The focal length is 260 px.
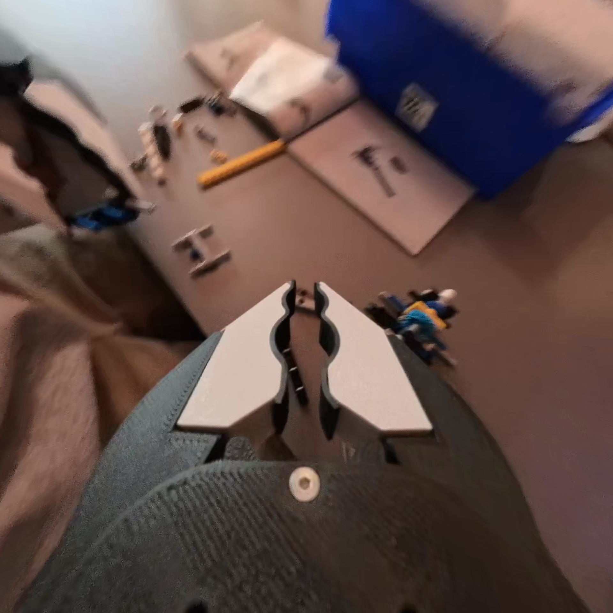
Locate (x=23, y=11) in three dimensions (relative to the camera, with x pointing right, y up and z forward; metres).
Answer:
(-0.342, 0.356, 0.311)

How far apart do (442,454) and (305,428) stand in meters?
0.156

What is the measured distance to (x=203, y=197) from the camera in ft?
0.839

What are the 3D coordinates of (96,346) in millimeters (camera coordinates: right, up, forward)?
(-184, -35, 225)

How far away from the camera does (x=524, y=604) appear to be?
3.7cm

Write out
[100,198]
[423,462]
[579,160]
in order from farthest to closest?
[579,160], [100,198], [423,462]

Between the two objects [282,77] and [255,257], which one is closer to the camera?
[255,257]

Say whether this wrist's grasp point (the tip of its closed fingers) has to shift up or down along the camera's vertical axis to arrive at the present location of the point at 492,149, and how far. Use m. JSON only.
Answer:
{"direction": "up", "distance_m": 0.142}

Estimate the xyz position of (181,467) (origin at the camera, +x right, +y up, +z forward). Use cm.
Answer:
(-2.7, -3.5, 5.6)

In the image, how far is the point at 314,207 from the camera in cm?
26.7

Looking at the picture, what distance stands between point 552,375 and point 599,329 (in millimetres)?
81

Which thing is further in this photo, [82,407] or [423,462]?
[82,407]

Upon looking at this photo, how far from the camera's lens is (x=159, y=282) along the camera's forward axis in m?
0.285

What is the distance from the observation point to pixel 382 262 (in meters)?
0.254

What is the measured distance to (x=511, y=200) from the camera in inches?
11.86

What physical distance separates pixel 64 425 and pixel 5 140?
0.197 meters

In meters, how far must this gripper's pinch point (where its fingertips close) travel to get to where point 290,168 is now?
0.187

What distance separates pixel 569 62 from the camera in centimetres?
18.5

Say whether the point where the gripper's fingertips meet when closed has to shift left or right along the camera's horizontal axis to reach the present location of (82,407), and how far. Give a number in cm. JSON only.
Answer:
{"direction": "left", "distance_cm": 15.2}

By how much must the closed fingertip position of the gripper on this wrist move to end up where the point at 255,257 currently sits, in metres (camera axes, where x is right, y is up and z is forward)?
(-0.048, 0.031, 0.088)

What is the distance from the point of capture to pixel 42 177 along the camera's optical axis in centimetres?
20.7

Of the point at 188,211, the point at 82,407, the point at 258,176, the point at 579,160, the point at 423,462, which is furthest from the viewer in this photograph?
the point at 579,160

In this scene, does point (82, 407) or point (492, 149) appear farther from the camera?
point (492, 149)

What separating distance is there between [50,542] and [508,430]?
32.2cm

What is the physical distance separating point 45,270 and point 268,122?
10.73 inches

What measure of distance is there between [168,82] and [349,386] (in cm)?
40.3

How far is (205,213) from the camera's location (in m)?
0.250
